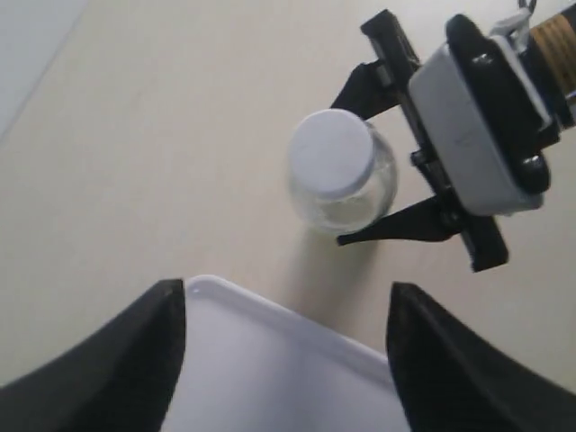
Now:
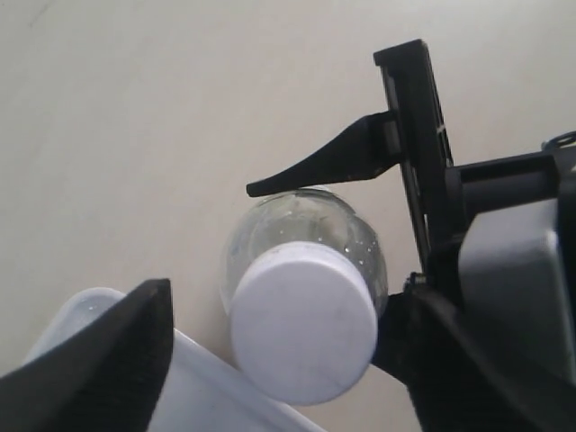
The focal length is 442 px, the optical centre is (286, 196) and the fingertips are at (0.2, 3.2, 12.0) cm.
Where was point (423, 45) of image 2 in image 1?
[389, 13]
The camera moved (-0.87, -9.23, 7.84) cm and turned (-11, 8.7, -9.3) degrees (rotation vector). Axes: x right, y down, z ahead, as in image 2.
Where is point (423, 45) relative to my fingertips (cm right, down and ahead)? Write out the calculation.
Match in image 1: (389, 13)
Lens distortion: small
Without the rotation = (389, 13) rotated by (11, -8.7, 9.3) degrees = (364, -73)
Disparity in y = -73 - 45 = -118 px
Pixels from centre = -73 - 196 = -269 px
Depth = (focal length × move down - pixels from centre × move ahead) / disparity = (442 × (-9.23) - (-269) × 7.84) / (-118) = (-4079.66 - (-2108.96)) / (-118) = -1970.7 / (-118) = 16.7 cm
Right of the camera = (x - centre x) × depth / focal length = (423 - 286) × 16.7 / 442 = 5.2 cm
Down from the camera = (y - centre y) × depth / focal length = (45 - 196) × 16.7 / 442 = -5.7 cm
From the fingertips = (right, down, depth) - fingertips = (5.2, -5.7, 16.7) - (0.2, 3.2, 12.0) = (5.0, -8.9, 4.7) cm
If I closed now, would that point be between the fingertips? no
